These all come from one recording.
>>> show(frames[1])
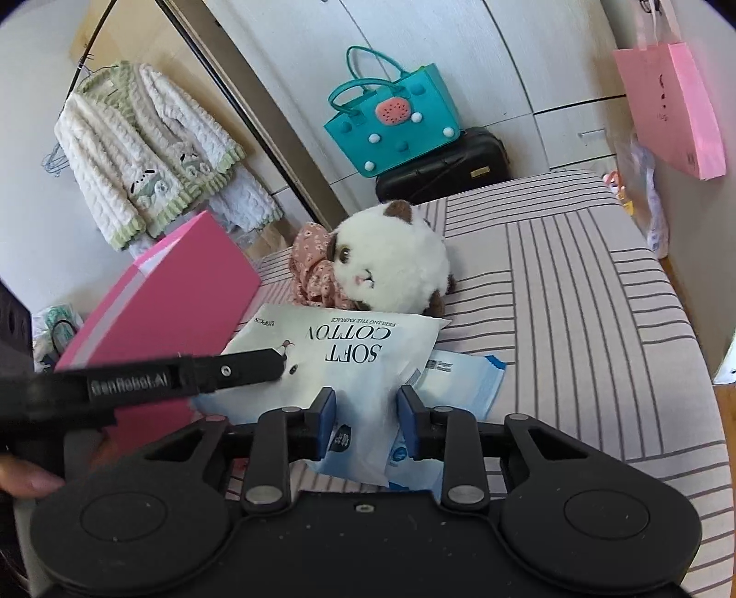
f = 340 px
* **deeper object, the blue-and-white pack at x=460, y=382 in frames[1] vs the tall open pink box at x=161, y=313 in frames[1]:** the tall open pink box
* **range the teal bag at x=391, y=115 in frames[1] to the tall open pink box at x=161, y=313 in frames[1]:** 699mm
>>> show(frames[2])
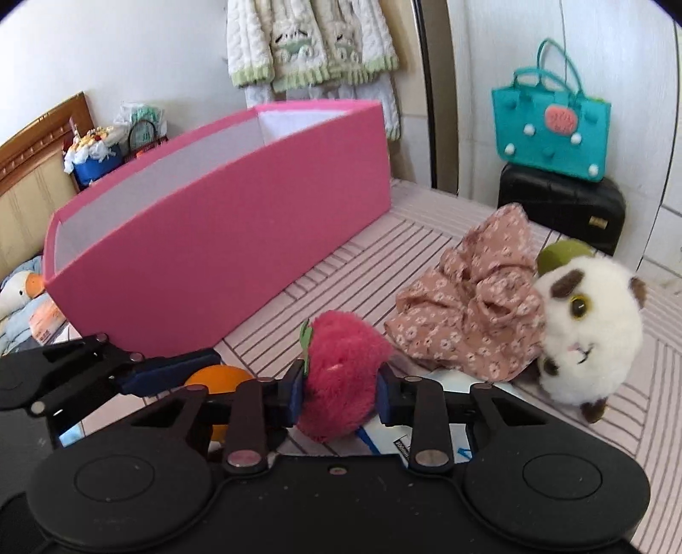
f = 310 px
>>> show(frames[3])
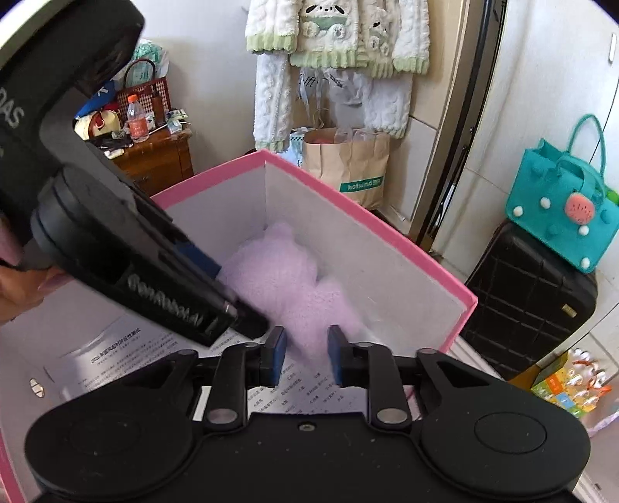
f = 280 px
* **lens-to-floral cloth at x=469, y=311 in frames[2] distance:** 162mm
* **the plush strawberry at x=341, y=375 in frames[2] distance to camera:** 121mm
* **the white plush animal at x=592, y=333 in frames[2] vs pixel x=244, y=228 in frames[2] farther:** pixel x=244, y=228 in frames[2]
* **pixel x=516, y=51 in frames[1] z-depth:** 650mm
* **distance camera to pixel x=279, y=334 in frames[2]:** 215mm
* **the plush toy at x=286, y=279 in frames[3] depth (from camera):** 154mm
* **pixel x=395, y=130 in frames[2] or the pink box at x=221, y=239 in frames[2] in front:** the pink box at x=221, y=239 in frames[2]
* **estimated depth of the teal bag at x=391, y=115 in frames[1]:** 715mm
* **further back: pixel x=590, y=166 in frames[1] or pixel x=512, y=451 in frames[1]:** pixel x=590, y=166 in frames[1]
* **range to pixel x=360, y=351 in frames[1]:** 145mm
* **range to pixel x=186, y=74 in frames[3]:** 974mm
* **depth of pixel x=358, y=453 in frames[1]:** 130mm
